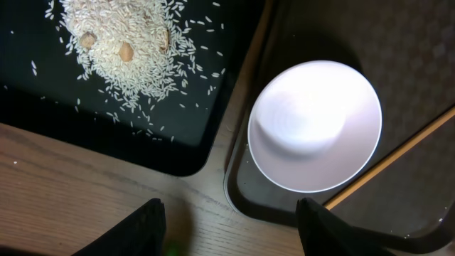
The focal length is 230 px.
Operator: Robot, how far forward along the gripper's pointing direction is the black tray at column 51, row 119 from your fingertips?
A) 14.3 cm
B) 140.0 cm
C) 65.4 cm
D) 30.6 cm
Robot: A
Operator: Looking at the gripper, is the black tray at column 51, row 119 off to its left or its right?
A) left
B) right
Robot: A
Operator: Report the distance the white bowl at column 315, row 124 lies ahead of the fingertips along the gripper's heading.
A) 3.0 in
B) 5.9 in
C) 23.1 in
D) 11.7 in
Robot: B
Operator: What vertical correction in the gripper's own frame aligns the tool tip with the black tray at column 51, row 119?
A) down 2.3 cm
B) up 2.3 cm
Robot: A
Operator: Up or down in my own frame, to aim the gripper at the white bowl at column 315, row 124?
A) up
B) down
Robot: B
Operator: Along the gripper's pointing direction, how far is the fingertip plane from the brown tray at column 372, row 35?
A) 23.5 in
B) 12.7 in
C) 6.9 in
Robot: C
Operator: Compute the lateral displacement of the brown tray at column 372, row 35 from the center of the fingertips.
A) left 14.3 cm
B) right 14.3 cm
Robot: B
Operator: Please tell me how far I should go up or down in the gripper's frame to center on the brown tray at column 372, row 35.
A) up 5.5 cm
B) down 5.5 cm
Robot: A
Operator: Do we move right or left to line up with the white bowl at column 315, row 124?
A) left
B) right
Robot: B
